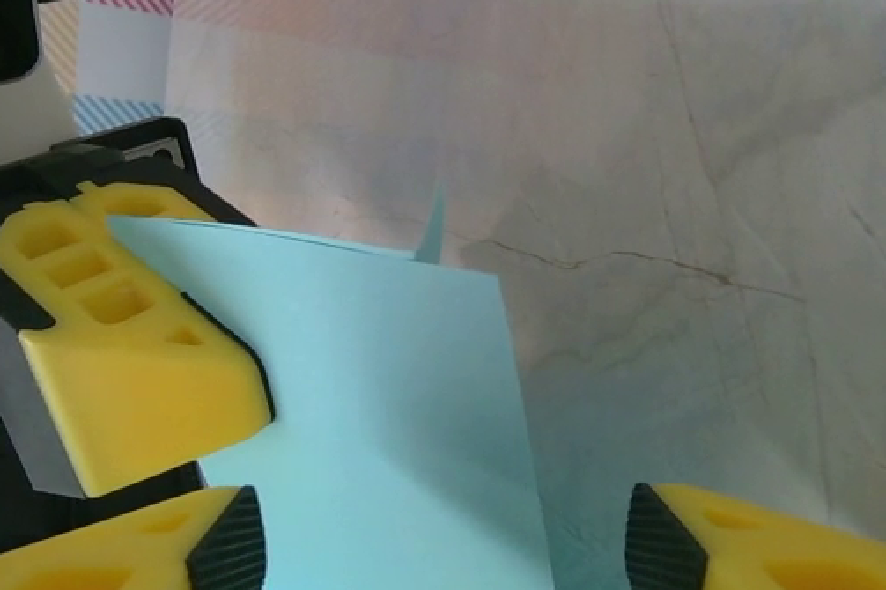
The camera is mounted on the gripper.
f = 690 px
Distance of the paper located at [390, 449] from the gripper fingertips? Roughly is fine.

Around 2 centimetres

